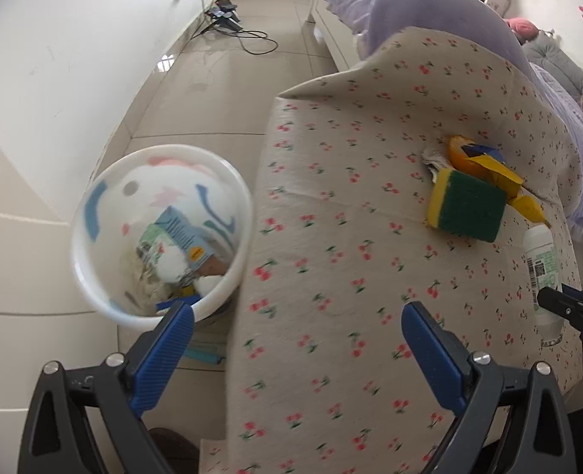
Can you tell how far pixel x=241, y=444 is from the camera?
about 13.6cm
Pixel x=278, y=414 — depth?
about 15.0cm
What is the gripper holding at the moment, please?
Nothing, it's empty.
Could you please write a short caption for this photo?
A two-fingered gripper hovers over a floral-patterned surface with a sponge on it, beside a white bin on a tiled floor.
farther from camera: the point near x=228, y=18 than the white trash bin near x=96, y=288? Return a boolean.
true
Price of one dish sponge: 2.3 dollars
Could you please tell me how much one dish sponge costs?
One dish sponge costs 2.3 dollars.
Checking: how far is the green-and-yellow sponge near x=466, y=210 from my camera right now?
about 20.6cm
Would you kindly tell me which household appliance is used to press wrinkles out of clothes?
An iron
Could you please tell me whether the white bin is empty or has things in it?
The white bin has some items in it.
